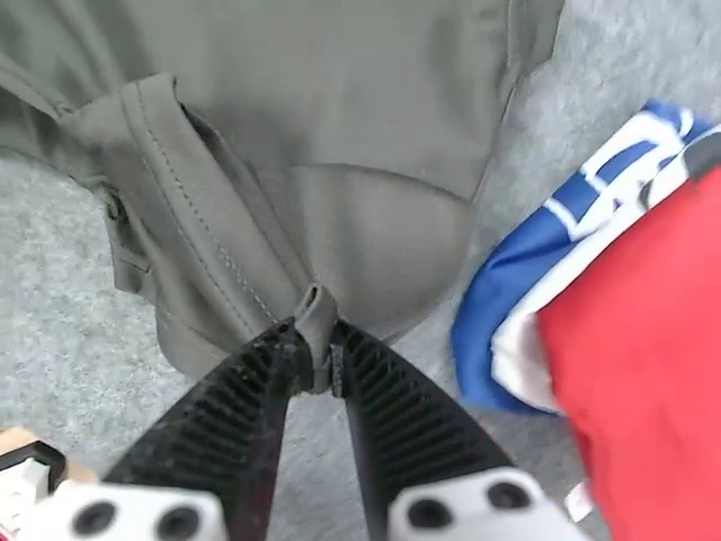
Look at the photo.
Is the gap between the camera and the olive shirt at (338, 112) smaller than 10 centimeters? Return JSON.
=> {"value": false}
Length of the straight line joining pixel (39, 480) and the olive shirt at (338, 112), in centimetres? Return JSON.
=> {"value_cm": 20.0}
Where along the depth axis is pixel (345, 169), counting from the camera, in centimetres? Return JSON.
=> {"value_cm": 20.8}
How far off is pixel (304, 222) from whoever took this picture, in centimetres? Return JSON.
=> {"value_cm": 20.9}
